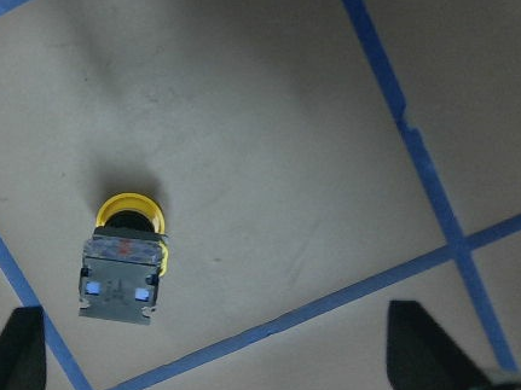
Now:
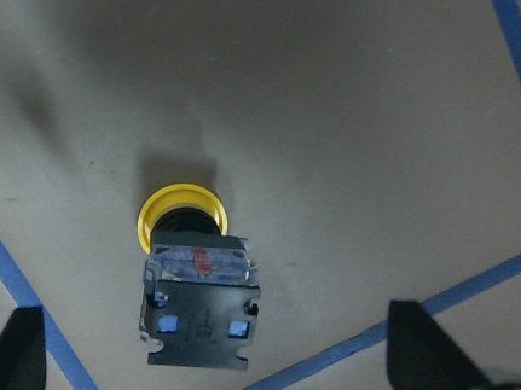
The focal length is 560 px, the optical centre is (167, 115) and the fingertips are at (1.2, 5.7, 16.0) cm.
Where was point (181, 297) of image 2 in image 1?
[103, 270]
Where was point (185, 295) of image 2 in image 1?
[105, 268]
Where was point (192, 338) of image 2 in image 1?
[110, 299]
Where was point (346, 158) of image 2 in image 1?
[257, 180]
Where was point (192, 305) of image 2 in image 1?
[109, 275]
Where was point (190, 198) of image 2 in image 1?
[135, 204]
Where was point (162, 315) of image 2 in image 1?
[89, 281]
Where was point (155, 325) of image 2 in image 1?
[84, 288]
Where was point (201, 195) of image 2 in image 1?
[144, 202]
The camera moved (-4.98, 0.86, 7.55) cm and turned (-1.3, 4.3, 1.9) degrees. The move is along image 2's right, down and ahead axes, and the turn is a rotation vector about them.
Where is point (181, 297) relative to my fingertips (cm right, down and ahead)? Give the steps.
In image 1: (103, 270)
Lens distortion: small
Corrected for the turn = (103, 270) rotated by (1.3, -4.3, -1.9) degrees = (66, 261)
Shift in x = 66 - 181 = -115 px
Pixels from centre = 66 - 167 = -101 px
Depth = (focal length * move right - pixels from centre * move ahead) / shift = (560 * (-4.98) - (-101) * 7.55) / (-115) = (-2788.8 - (-762.55)) / (-115) = -2026.25 / (-115) = 17.6 cm
Right of the camera = (x - centre x) * depth / focal length = (181 - 167) * 17.6 / 560 = 0.4 cm
Down from the camera = (y - centre y) * depth / focal length = (297 - 115) * 17.6 / 560 = 5.7 cm
Offset = (right, down, depth) - fingertips = (0.4, 5.7, 17.6) - (1.2, 5.7, 16.0) = (-0.8, 0.0, 1.6) cm
Is that point where the fingertips would close? no
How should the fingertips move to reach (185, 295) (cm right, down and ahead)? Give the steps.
In image 1: (105, 268)
Lens distortion: small
Corrected for the turn = (105, 268) rotated by (1.3, -4.3, -1.9) degrees = (67, 259)
Shift in x = 67 - 185 = -118 px
Pixels from centre = 67 - 167 = -100 px
Depth = (focal length * move right - pixels from centre * move ahead) / shift = (560 * (-4.98) - (-100) * 7.55) / (-118) = (-2788.8 - (-755)) / (-118) = -2033.8 / (-118) = 17.2 cm
Right of the camera = (x - centre x) * depth / focal length = (185 - 167) * 17.2 / 560 = 0.6 cm
Down from the camera = (y - centre y) * depth / focal length = (295 - 115) * 17.2 / 560 = 5.5 cm
Offset = (right, down, depth) - fingertips = (0.6, 5.5, 17.2) - (1.2, 5.7, 16.0) = (-0.6, -0.2, 1.2) cm
Is that point where the fingertips would close? maybe
